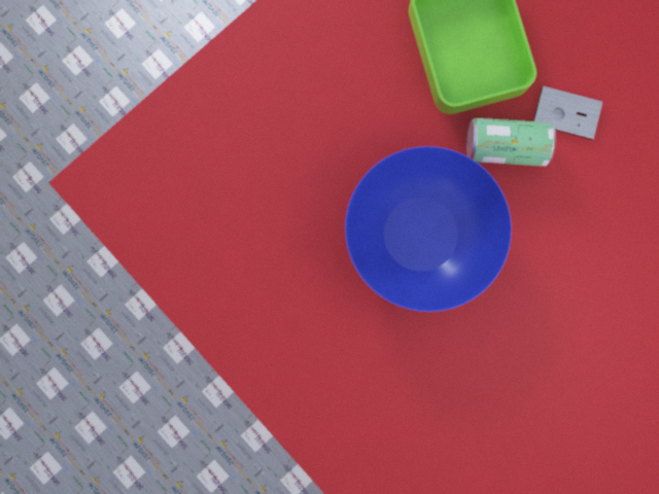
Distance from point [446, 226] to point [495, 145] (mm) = 144
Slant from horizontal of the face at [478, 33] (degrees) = 0
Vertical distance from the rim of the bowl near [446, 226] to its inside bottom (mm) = 87
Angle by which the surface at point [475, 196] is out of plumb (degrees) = 41
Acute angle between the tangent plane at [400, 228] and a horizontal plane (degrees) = 0
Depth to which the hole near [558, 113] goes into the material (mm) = 9
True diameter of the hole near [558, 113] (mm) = 21
